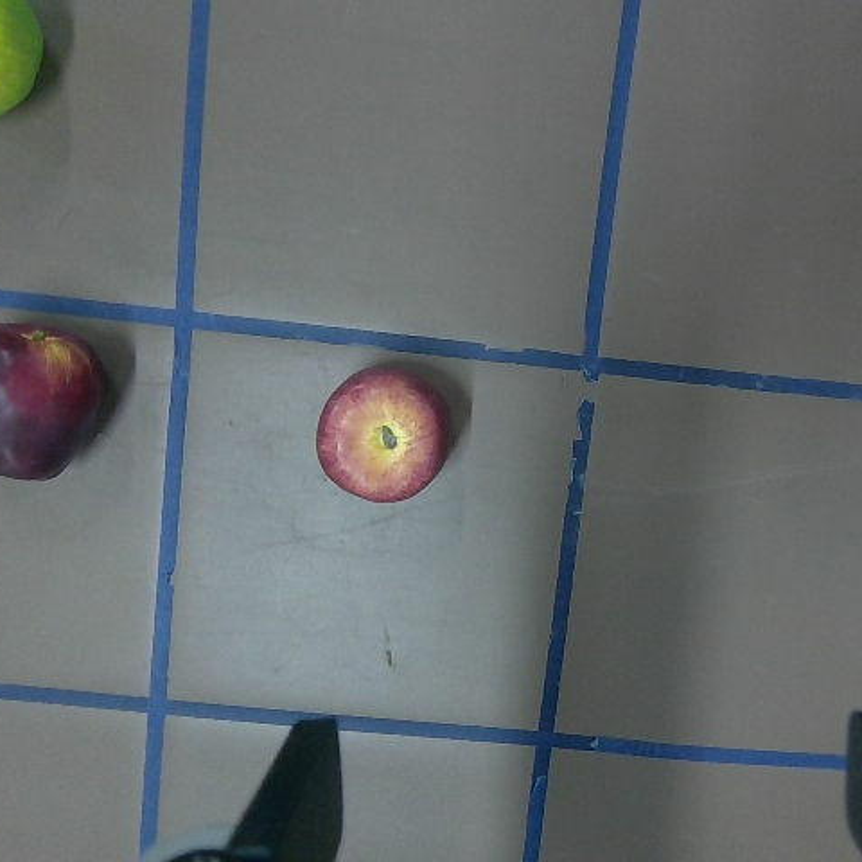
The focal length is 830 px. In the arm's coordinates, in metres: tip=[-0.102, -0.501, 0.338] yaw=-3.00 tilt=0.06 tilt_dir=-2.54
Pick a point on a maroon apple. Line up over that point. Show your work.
Maroon apple: pixel (26, 387)
Where the gripper would land: (517, 480)
Error right in the image ≈ -0.252 m
Error up in the image ≈ 0.064 m
Image right, in the arm's axes = (cos(yaw), sin(yaw)) = (cos(-3.00), sin(-3.00)) = (-0.990, -0.141)
Image up, in the arm's axes = (-sin(yaw), cos(yaw)) = (0.141, -0.990)
Move = error right × image right + error up × image up = -0.252 × (-0.990, -0.141) + 0.064 × (0.141, -0.990) = (0.259, -0.028) m
Goal = tip + move = (-0.102, -0.501) + (0.259, -0.028) = (0.157, -0.529) m
Distance to move = √(0.259² + (-0.028)²) = 0.261 m
Lined up before moving (within 0.02 m)? 0.261 ≥ 0.02, so no
